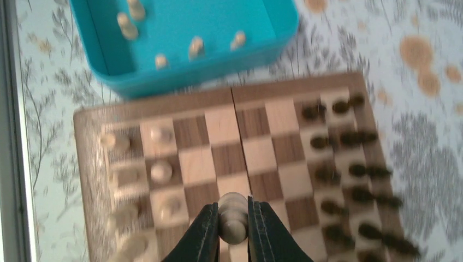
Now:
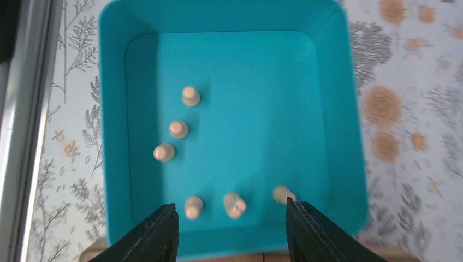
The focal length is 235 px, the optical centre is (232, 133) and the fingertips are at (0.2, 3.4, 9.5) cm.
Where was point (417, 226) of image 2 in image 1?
[357, 57]
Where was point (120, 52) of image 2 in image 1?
out of view
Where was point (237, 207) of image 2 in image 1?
[197, 45]
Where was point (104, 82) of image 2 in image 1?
out of view
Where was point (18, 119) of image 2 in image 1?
out of view
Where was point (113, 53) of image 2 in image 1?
out of view
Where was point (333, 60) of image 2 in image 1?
out of view
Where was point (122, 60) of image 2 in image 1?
out of view
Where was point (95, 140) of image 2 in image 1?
[66, 36]
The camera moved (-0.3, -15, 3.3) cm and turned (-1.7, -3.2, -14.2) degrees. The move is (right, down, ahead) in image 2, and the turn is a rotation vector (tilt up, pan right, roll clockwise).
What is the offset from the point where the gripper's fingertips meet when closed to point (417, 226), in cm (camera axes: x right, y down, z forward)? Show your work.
Match in image 1: (357, 57)
Lens distortion: small
Corrected for the turn = (357, 57) rotated by (1.7, 3.2, 14.2) degrees = (392, 83)
Shift in y = 83 - 226 = -143 px
Pixels from centre = 83 - 133 = -50 px
Depth = (focal length * move down - pixels from centre * move ahead) / shift = (235 * (-15) - (-50) * 3.3) / (-143) = (-3525 - (-165)) / (-143) = -3360 / (-143) = 23.5 cm
Right of the camera ≈ 18.8 cm
Down from the camera ≈ 9.5 cm
Offset = (right, down, depth) - fingertips = (18.8, 9.5, 23.5) - (0.2, 3.4, 9.5) = (18.6, 6.1, 14.0) cm
Is that point where the fingertips would close? no
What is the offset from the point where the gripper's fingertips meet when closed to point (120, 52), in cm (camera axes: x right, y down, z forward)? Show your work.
Match in image 1: out of view, so can't triangulate
Estimated depth ≈ 20.1 cm
Right of the camera = (x - centre x) * depth / focal length = (120 - 232) * 20.1 / 235 = -9.6 cm
Down from the camera = (y - centre y) * depth / focal length = (52 - 133) * 20.1 / 235 = -6.9 cm
Offset = (right, down, depth) - fingertips = (-9.6, -6.9, 20.1) - (0.2, 3.4, 9.5) = (-9.8, -10.3, 10.6) cm
Is that point where the fingertips would close? no
